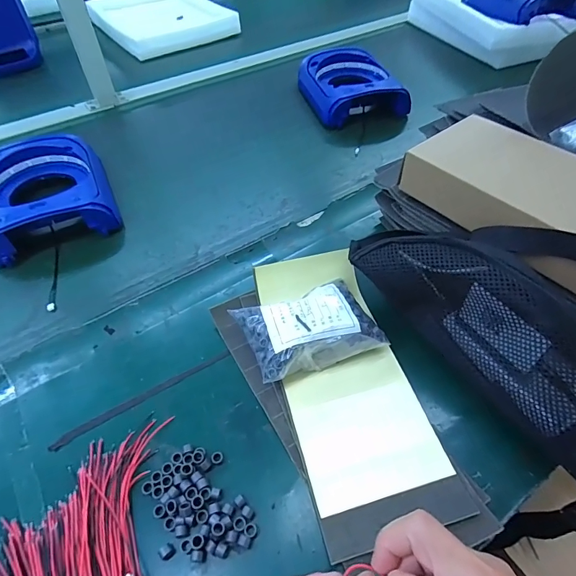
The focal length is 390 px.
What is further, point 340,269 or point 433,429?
point 340,269

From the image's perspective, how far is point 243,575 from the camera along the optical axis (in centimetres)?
29.7

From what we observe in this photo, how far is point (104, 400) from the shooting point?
0.389 meters

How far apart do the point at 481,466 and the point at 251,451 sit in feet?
0.671

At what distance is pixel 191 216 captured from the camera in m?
0.567

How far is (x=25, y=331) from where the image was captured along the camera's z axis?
1.476 feet

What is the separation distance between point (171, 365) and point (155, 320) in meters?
0.066

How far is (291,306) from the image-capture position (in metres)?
0.384

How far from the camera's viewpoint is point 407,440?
1.154 feet

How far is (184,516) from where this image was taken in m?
0.311

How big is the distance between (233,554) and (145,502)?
85 mm

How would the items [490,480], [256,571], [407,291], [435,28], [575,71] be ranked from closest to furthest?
[256,571] → [490,480] → [407,291] → [575,71] → [435,28]

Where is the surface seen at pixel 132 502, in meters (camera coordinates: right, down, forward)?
(-0.130, 0.180, 0.325)

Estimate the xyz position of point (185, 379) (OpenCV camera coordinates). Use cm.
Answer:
(-10.6, 9.5, 40.1)

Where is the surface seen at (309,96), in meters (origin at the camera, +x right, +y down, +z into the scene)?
(0.042, -0.372, 0.753)

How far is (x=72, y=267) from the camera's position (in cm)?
51.6

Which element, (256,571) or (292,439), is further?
(292,439)

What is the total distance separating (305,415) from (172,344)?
0.551 ft

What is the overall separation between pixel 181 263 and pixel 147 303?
0.244 feet

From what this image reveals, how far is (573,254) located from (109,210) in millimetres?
540

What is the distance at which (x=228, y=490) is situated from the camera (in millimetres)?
333

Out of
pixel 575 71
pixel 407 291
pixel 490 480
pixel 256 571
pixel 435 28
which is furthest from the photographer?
pixel 435 28

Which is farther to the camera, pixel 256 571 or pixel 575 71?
pixel 575 71
